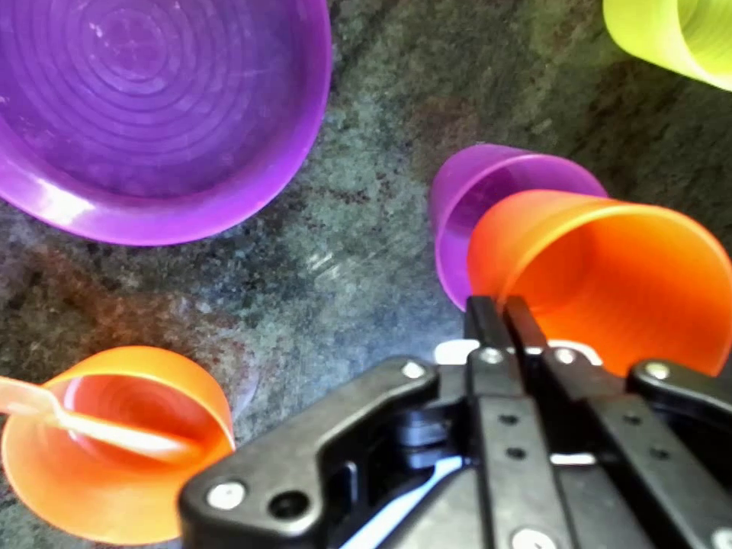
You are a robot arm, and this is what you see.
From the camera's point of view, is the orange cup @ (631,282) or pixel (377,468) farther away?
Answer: The orange cup @ (631,282)
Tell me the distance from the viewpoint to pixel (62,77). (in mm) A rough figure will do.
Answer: Around 270 mm
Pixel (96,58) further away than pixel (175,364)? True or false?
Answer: False
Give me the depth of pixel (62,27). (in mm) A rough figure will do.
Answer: Around 262 mm
